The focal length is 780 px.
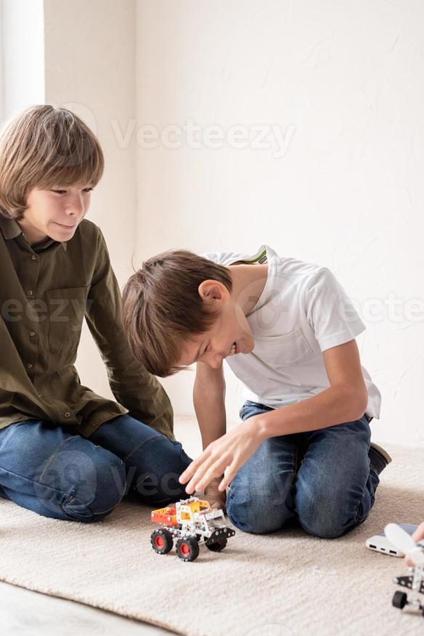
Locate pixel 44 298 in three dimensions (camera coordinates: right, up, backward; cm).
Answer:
(-30, 4, -141)

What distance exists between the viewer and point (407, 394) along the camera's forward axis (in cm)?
197

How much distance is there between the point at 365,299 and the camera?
2.00 m

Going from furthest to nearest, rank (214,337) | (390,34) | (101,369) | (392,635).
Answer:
(101,369)
(390,34)
(214,337)
(392,635)

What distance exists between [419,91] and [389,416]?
80 centimetres

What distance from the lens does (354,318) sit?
4.07 ft

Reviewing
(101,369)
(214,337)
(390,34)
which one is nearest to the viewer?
(214,337)

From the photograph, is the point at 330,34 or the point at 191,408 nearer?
the point at 330,34

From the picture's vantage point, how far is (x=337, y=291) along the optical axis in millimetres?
1262

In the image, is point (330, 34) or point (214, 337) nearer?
point (214, 337)

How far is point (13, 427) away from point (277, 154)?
110cm

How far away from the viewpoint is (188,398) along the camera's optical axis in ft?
7.81

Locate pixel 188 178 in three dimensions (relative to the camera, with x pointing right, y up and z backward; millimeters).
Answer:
(-67, 406, -2289)

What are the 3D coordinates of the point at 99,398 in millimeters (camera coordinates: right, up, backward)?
(-215, -154, -1493)

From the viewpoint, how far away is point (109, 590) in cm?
100

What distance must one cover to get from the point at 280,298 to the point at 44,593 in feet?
1.88

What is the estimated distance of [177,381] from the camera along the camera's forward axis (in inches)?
95.4

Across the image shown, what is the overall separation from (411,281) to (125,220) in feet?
2.95

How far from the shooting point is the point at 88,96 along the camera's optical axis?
2.20 metres

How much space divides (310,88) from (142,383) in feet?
3.12

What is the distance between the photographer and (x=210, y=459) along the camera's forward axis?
1.06 metres

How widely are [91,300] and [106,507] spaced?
42cm

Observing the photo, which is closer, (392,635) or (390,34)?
(392,635)
